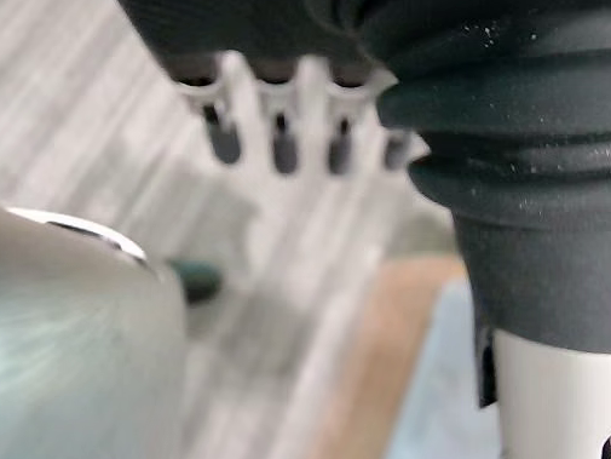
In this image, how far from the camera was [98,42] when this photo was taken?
536mm

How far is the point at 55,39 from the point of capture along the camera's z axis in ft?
1.697

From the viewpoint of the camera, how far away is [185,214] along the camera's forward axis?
1.797ft

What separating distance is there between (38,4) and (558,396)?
0.703 metres

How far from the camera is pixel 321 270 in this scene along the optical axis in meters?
0.613

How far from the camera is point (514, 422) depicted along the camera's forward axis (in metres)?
0.091

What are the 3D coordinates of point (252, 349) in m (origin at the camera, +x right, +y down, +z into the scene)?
(-0.081, 0.184, 0.554)

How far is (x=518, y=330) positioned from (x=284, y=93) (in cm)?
10.7

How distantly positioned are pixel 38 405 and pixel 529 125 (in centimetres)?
13.1

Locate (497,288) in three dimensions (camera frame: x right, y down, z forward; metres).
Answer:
(0.039, 0.012, 0.075)

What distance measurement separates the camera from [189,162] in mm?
559

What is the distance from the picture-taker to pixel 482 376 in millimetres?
95

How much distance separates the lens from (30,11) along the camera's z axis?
1.681 ft

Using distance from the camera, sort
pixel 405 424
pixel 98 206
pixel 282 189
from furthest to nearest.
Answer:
pixel 282 189
pixel 98 206
pixel 405 424

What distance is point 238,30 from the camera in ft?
0.309

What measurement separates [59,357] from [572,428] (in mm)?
134

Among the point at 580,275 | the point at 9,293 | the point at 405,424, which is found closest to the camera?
the point at 580,275

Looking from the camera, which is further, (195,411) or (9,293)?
(195,411)

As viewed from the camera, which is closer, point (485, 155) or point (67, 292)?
point (485, 155)

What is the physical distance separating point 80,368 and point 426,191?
0.114 metres

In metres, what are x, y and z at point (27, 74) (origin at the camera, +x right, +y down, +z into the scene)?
(-0.376, -0.209, 0.500)

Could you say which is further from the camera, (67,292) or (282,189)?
(282,189)

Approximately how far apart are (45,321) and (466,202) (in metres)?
0.116
